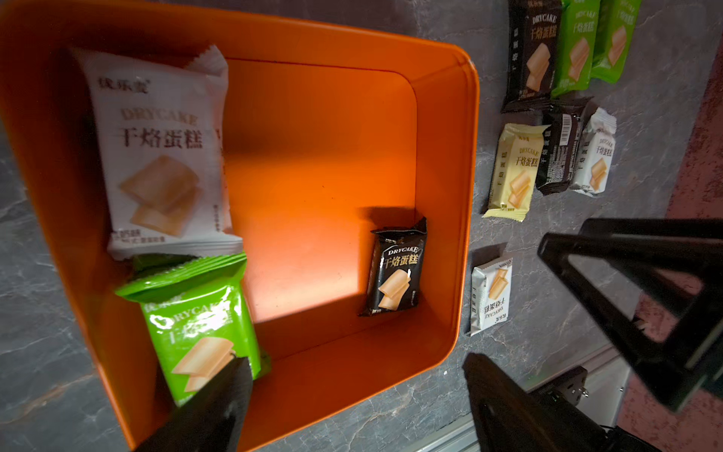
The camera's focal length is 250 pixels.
(1) Tallying items from right to left across the image, does the black cookie packet at (563, 113) get tallied before the green packet at (194, 308)? Return JSON.
Solution: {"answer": "yes"}
(2) If you numbered the black cookie packet at (563, 113) and the green packet at (194, 308) from left to right, which would get number 1: the green packet at (194, 308) or the black cookie packet at (563, 113)? Return JSON.
Solution: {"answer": "the green packet"}
(3) Making a collage where they overlap and the real depth order is kept, which of the black cookie packet at (563, 113) or the green packet at (194, 308) goes behind? Return JSON.
Solution: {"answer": "the black cookie packet"}
